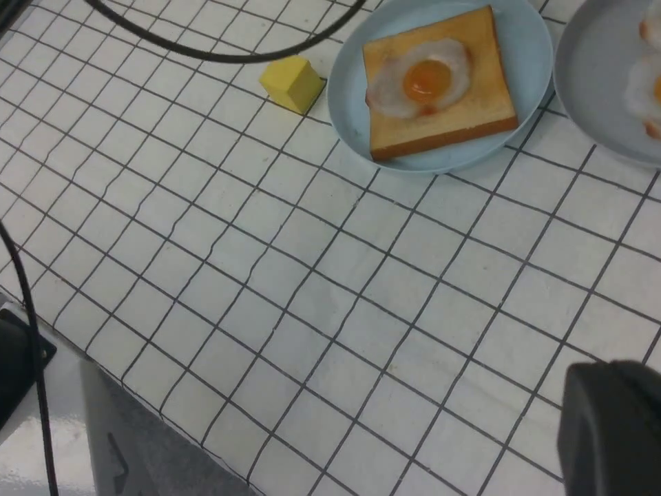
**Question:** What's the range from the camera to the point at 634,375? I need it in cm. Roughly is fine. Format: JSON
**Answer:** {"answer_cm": 10}

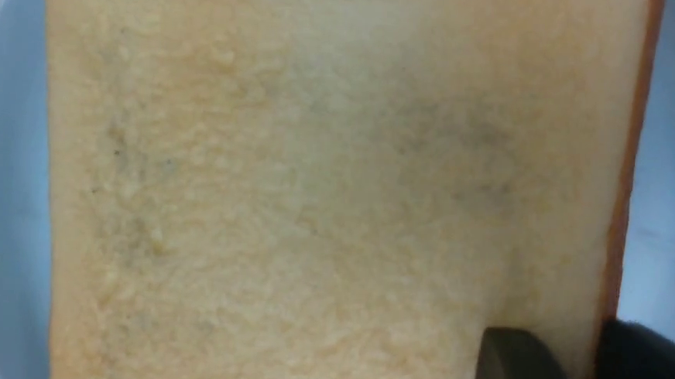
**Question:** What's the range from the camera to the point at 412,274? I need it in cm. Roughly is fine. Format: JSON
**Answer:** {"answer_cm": 13}

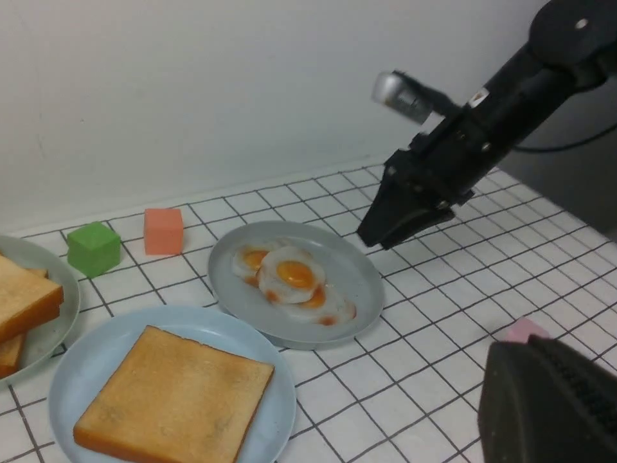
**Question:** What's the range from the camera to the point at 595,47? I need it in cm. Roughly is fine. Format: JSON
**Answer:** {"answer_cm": 43}

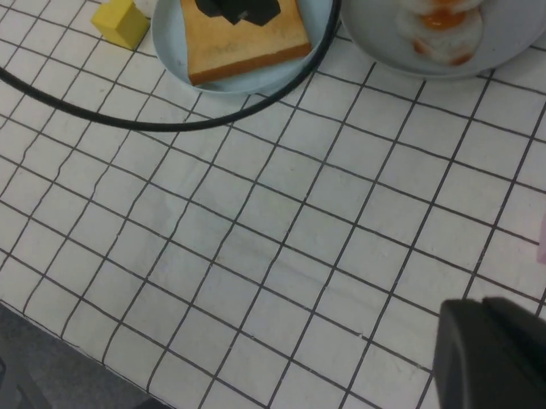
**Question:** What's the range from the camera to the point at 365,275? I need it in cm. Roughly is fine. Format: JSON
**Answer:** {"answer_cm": 40}

